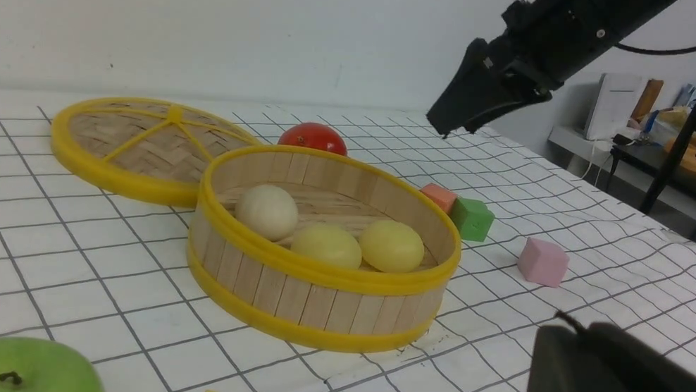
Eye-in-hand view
Is the surface at (306, 371) nearer to the point the photo was taken from than the surface at (389, 156)? Yes or no?

yes

The surface at (166, 337) is how far from the camera? Tell me briefly.

Its depth is about 41.0 cm.

What depth would a depth sensor at the camera report for the surface at (556, 228)? Tell me briefly.

82.0 cm or so.

Which one is closer up, the surface at (46, 5) or the surface at (461, 51)? Tell me briefly.

It's the surface at (46, 5).

The surface at (389, 156) from the surface at (306, 371), distance? Tell me briefly.

I get 49.0 cm.

what's the real distance the surface at (151, 144) to the surface at (46, 5)
Tell me briefly.

It's about 21.9 cm.

distance camera the surface at (151, 144)
Tell me briefly.

Somewhere near 60.0 cm.

